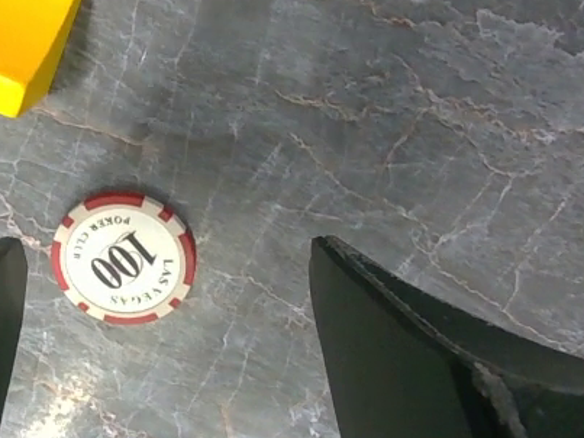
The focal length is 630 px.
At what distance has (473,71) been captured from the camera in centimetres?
15.9

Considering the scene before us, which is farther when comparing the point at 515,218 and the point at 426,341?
the point at 515,218

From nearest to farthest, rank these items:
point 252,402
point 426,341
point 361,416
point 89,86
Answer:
point 426,341 < point 361,416 < point 89,86 < point 252,402

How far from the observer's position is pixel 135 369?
18.7 cm

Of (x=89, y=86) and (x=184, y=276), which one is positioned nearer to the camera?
(x=89, y=86)

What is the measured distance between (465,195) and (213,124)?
0.222 feet

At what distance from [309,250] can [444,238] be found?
35mm

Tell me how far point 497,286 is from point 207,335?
0.265 ft

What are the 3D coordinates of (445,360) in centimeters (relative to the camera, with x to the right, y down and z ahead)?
(1.8, 1.7, 8.3)

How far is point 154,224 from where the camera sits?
0.541ft

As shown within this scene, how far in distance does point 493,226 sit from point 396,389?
88 millimetres

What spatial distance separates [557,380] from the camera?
7.2cm

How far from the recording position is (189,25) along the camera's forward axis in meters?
0.147

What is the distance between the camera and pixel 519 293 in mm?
185

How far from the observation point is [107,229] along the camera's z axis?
0.164 meters

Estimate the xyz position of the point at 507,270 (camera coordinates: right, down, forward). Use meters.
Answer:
(0.056, 0.013, 0.182)

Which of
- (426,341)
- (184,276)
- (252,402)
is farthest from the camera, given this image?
(252,402)

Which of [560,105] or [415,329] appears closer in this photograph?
[415,329]

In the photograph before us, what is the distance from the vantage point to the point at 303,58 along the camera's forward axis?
0.503 ft

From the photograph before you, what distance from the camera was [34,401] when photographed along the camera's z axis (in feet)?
0.620

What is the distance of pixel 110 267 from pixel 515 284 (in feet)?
0.361

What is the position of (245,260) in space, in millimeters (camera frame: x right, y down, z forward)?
(-13, 11, 175)
